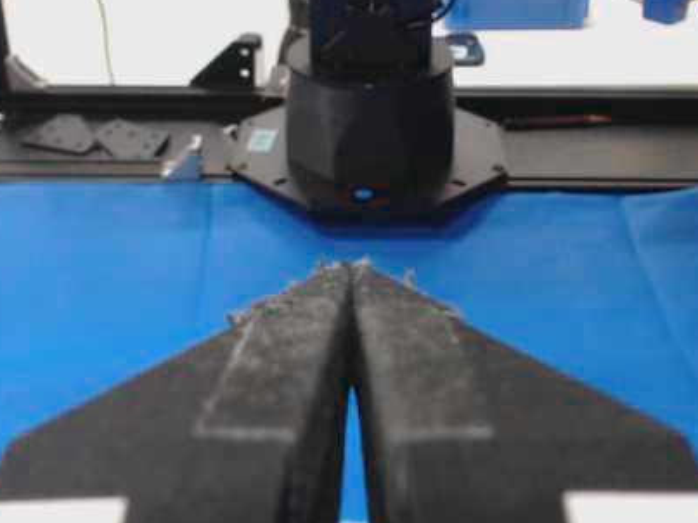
Estimate depth: point <511, 142>. Answer in a sentence. -> It's 89.9 cm away.
How far away does point <295, 225> sit from the point where this was shot? Answer in a sentence. -> That's 80.7 cm.
How far away from the viewer does point <255, 172> sit? Tell me briefly. -> Roughly 80.5 cm from the viewpoint.
How far are point <511, 142> and point <255, 172> from each other? Tell me briefly. -> Estimated: 22.0 cm.
Depth to point <685, 213>, please. Answer in a sentence. -> It's about 82.7 cm away.
If you measured straight from point <582, 262> to point <451, 243> with a ruler, what would you get? Tell me briefly. -> Around 9.1 cm.
What's the camera's distance to point <451, 243>? Answer in a sentence. -> I'd say 78.7 cm.
